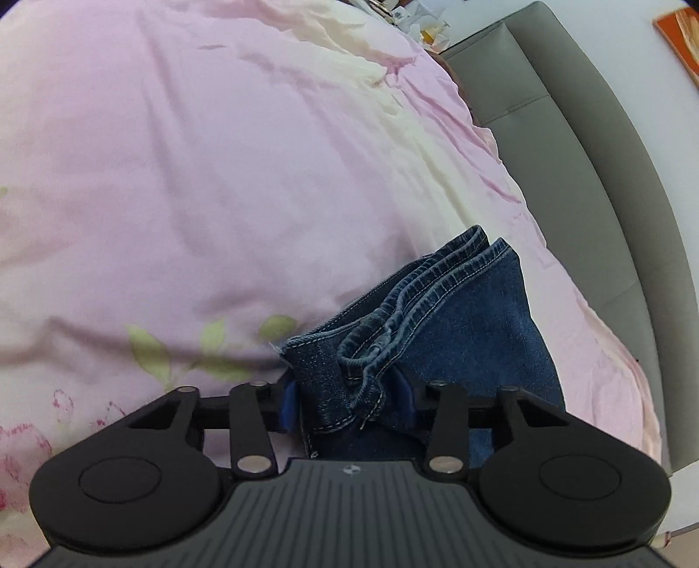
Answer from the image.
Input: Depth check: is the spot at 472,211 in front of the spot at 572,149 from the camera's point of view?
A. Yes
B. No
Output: A
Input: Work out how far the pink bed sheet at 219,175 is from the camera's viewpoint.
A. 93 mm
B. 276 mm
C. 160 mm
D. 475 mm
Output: C
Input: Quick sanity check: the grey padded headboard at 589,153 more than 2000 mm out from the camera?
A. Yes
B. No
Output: B
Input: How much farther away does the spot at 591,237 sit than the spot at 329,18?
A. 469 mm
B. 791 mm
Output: A
